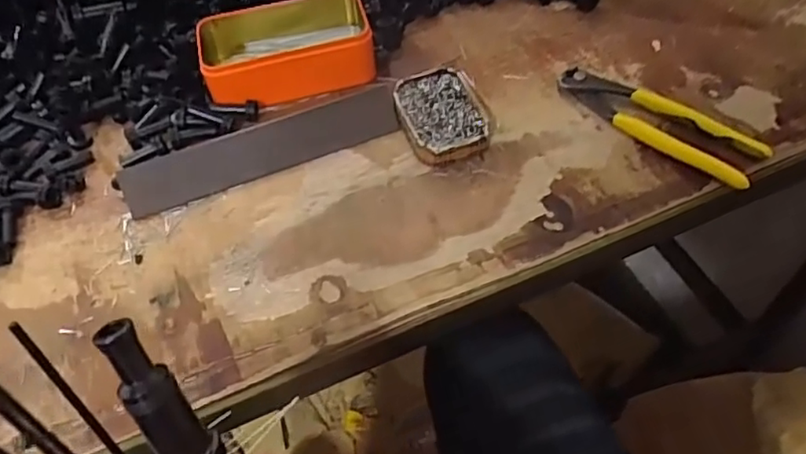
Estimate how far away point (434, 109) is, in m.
0.494
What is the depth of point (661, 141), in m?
0.481
